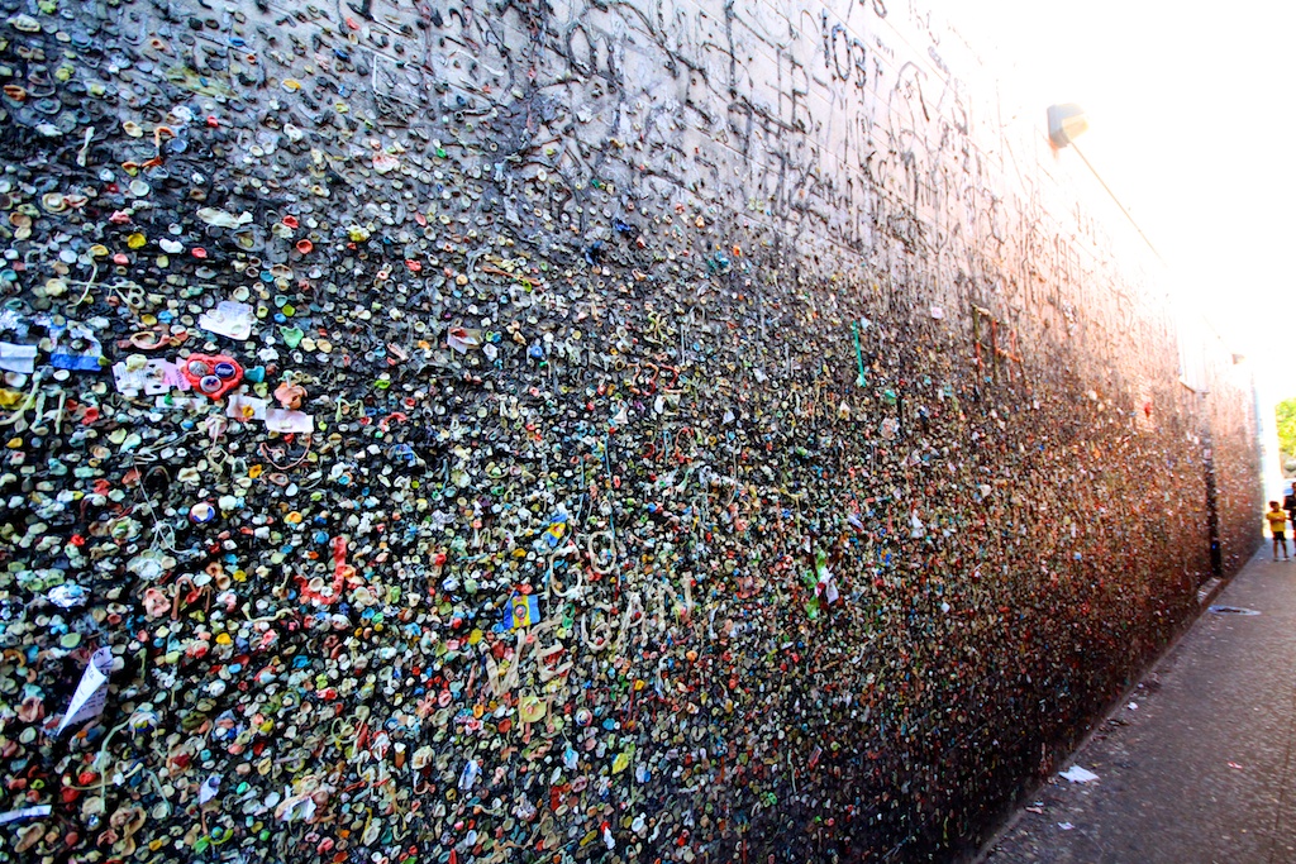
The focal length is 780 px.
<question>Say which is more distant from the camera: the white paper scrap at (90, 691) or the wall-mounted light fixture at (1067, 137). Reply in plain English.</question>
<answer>The wall-mounted light fixture, I'd say.</answer>
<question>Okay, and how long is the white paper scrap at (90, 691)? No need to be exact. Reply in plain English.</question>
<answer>10 cm end to end.</answer>
